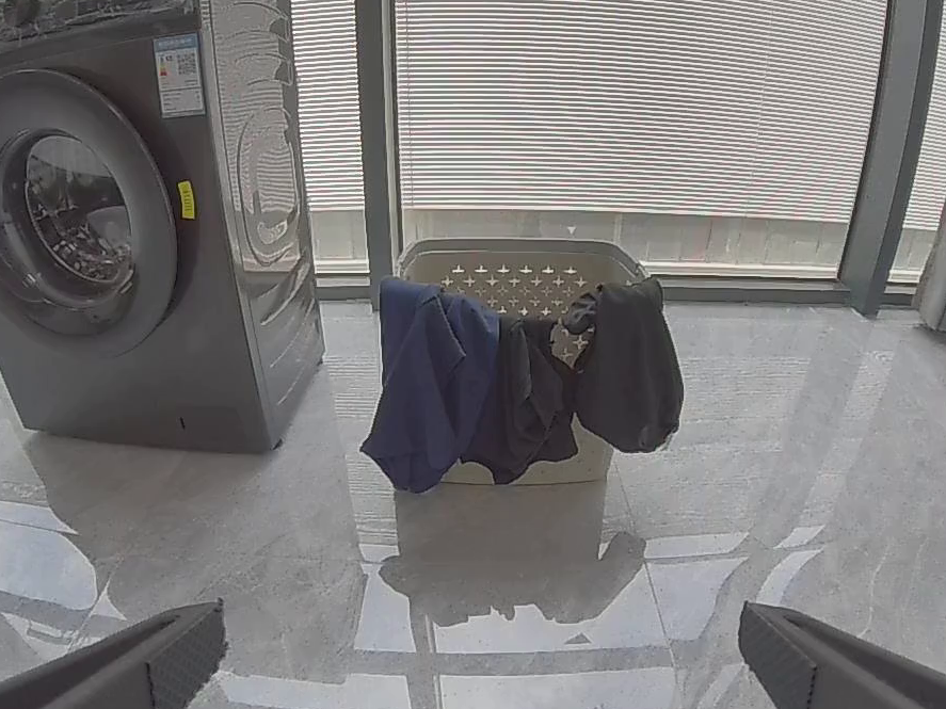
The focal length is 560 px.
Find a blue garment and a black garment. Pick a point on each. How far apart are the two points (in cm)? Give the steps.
Blue garment: at (441, 340), depth ≈ 72.1 cm
Black garment: at (526, 425), depth ≈ 75.7 cm
Difference across the image ≈ 16.5 cm
Depth difference = 75.7 − 72.1 = 3.6 cm
Total distance = √(difference across the image² + depth difference²) = √(16.5² + 3.6²) = 16.9 cm
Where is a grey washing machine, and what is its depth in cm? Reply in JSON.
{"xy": [107, 112], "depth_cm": 65.4}
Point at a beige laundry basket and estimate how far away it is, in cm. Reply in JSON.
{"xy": [518, 277], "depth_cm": 98.7}
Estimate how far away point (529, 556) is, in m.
0.78
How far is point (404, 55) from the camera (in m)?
1.36
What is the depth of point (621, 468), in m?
0.94
